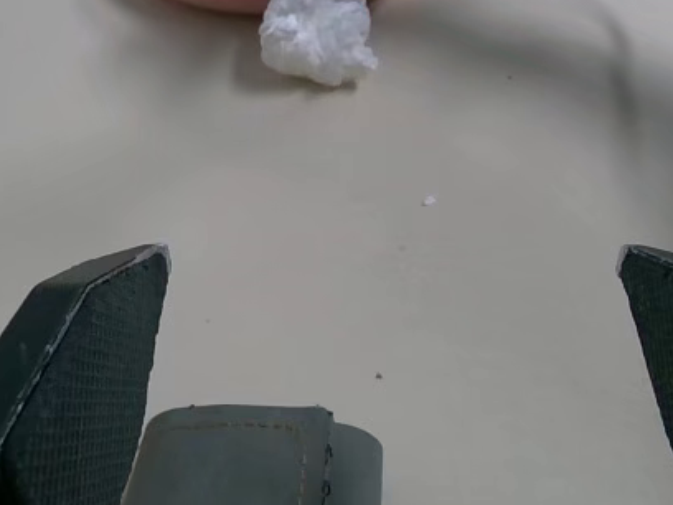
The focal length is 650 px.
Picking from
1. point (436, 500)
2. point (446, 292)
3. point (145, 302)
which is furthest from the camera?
point (446, 292)

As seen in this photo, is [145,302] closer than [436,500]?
Yes

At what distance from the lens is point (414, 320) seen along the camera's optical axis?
22.3cm

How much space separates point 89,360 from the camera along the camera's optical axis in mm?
74

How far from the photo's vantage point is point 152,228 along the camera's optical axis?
0.832 feet

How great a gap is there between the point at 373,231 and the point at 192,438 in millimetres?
115

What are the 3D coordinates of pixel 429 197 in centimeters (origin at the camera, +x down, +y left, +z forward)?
(-2.2, -3.8, 26.3)

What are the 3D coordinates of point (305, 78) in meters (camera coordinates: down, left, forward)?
(-0.087, 0.015, 0.320)

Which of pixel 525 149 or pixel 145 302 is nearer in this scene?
pixel 145 302

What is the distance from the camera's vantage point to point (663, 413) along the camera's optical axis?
0.092m

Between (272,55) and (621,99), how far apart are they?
0.554 feet

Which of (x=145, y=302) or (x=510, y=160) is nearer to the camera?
(x=145, y=302)

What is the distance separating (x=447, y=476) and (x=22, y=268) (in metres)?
0.166

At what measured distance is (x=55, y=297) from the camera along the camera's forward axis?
0.075 meters

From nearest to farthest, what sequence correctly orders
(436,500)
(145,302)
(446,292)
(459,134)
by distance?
1. (145,302)
2. (436,500)
3. (446,292)
4. (459,134)

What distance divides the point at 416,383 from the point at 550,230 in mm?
87

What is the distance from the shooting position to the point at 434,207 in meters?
0.260

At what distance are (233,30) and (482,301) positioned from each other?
0.708 feet

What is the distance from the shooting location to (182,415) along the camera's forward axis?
6.67 inches

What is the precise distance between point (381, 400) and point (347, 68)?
17.4 centimetres

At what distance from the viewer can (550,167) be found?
27.5 cm

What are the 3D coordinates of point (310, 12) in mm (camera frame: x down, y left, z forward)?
(-117, 12, 309)

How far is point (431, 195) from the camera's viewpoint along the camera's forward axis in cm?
26.4
